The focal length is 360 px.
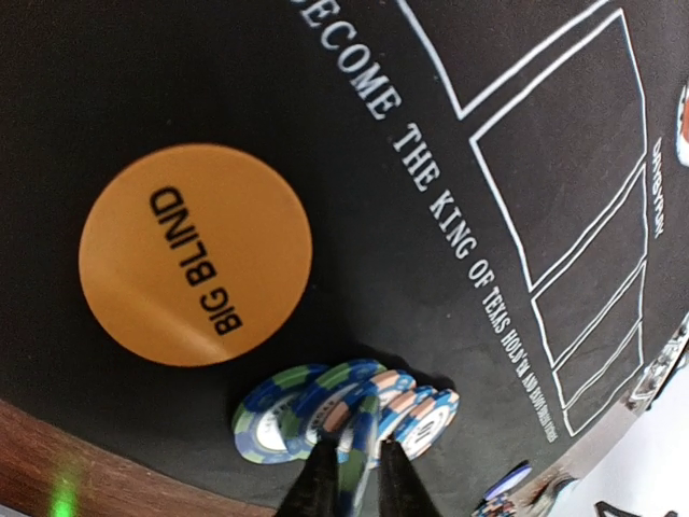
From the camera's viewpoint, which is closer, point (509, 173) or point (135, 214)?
point (135, 214)

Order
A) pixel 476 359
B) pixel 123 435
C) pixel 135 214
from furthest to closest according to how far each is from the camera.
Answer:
pixel 476 359
pixel 123 435
pixel 135 214

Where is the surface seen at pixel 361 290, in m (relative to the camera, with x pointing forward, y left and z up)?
(0.091, -0.002, -0.005)

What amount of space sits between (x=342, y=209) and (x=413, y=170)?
0.064 feet

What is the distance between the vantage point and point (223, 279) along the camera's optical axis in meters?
0.070

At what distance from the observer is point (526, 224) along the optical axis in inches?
4.28

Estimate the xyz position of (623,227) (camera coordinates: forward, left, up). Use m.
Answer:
(0.145, -0.133, 0.020)

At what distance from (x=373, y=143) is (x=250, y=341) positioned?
0.052 metres

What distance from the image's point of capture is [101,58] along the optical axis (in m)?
0.044

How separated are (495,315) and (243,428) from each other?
0.302 ft

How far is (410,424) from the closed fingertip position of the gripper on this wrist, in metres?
0.029

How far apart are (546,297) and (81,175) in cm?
15.7

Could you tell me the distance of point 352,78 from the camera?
0.066m

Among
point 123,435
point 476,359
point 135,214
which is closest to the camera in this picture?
point 135,214

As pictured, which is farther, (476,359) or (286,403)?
(476,359)

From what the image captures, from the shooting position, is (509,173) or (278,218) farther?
(509,173)

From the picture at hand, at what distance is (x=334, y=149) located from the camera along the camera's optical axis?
7.1 cm

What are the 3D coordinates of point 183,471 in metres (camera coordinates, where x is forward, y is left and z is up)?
(0.093, 0.054, -0.063)

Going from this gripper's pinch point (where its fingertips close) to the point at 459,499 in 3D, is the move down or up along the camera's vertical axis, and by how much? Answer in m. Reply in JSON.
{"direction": "down", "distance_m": 0.110}

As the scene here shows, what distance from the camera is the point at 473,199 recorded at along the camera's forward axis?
9.4 cm

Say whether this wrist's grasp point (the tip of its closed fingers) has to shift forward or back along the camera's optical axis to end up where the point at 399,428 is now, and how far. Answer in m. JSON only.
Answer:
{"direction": "forward", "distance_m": 0.021}

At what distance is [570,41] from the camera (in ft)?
0.276

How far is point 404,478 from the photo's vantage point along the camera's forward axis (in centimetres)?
7.0

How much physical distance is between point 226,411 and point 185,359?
24 millimetres

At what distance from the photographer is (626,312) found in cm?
19.7

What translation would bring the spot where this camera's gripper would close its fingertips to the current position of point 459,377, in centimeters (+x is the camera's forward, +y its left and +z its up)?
(3.8, -3.9, 1.1)

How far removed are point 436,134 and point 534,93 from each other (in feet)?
0.125
